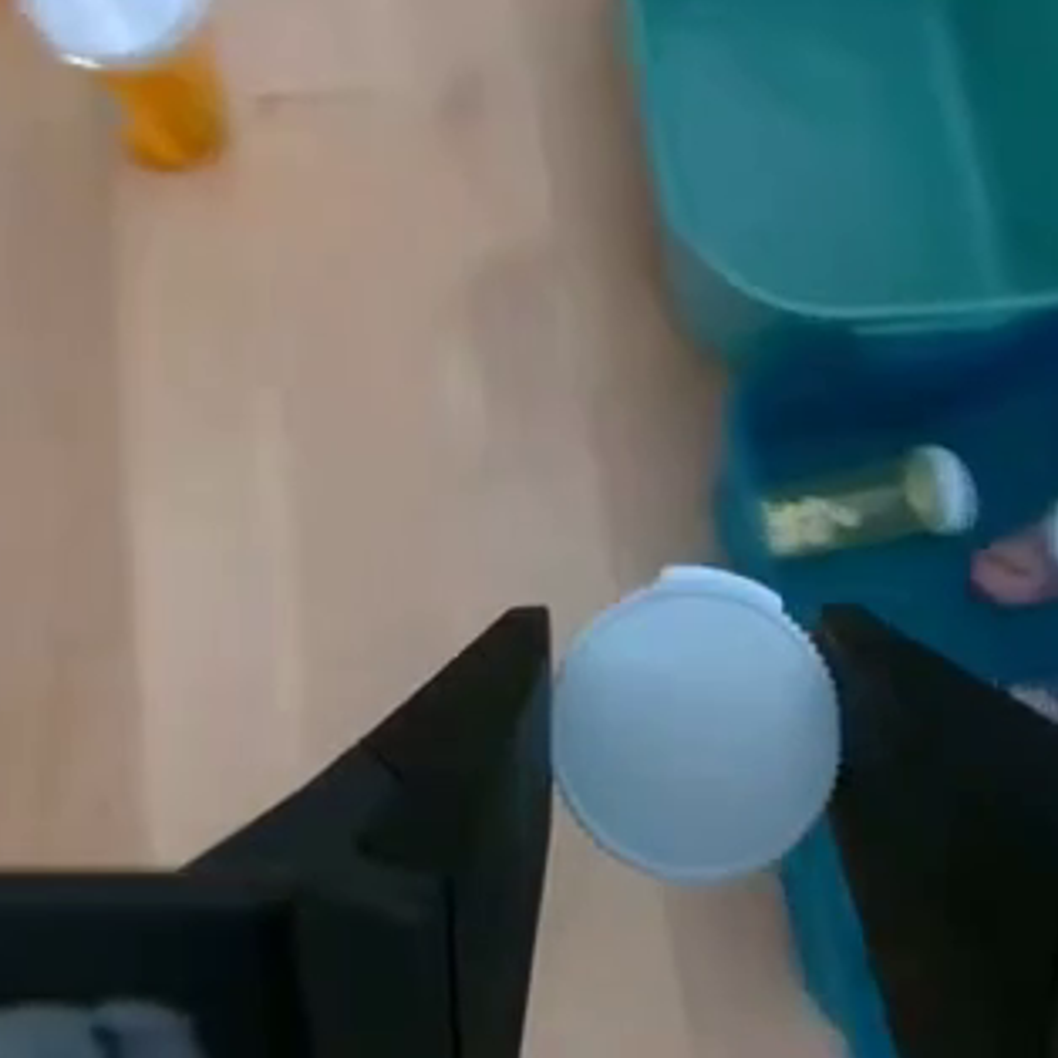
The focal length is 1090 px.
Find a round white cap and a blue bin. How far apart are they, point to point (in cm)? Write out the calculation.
Round white cap: pixel (695, 739), depth ≈ 9.7 cm
Blue bin: pixel (1056, 406), depth ≈ 33.6 cm
Offset across the image ≈ 14.6 cm
Depth offset = 33.6 - 9.7 = 23.9 cm
Distance = √(offset across the image² + depth offset²) = √(14.6² + 23.9²) = 28.0 cm
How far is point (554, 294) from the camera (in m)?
0.353
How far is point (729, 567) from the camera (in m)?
0.331
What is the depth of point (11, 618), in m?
0.309
